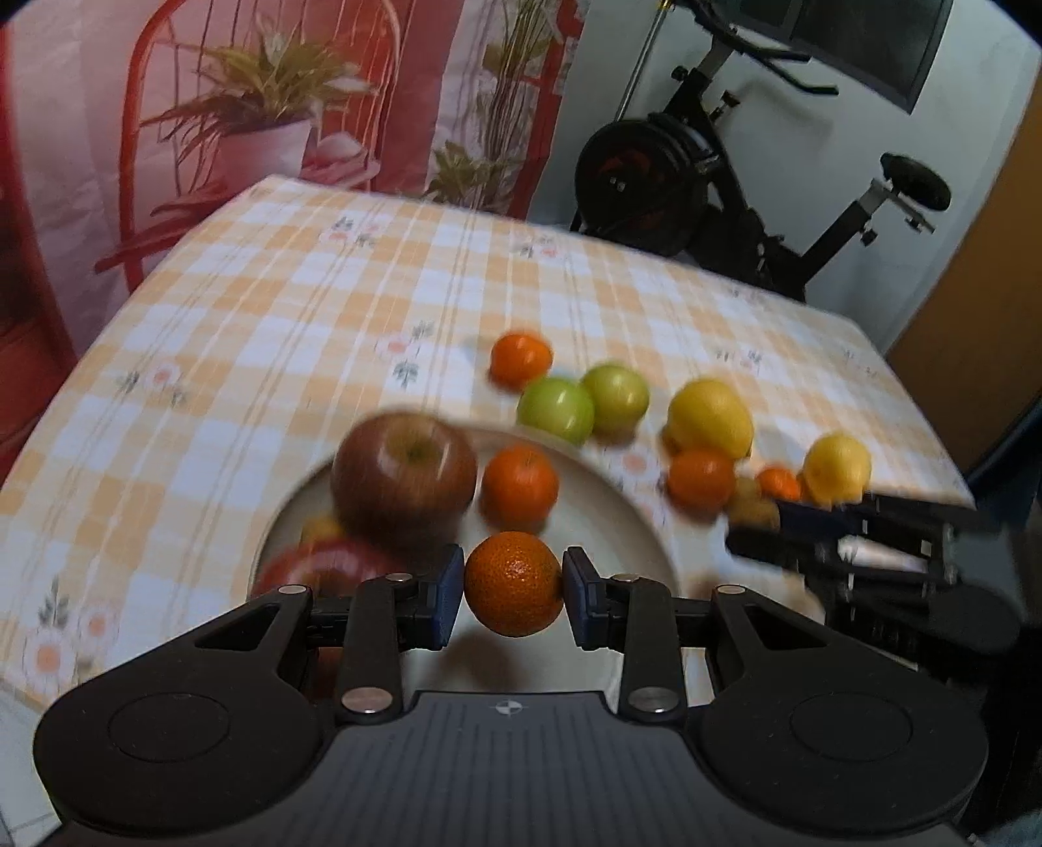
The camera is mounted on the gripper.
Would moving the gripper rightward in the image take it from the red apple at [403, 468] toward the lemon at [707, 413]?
Yes
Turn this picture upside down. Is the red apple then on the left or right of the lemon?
Right
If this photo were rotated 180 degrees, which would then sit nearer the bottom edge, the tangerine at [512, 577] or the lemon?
The lemon
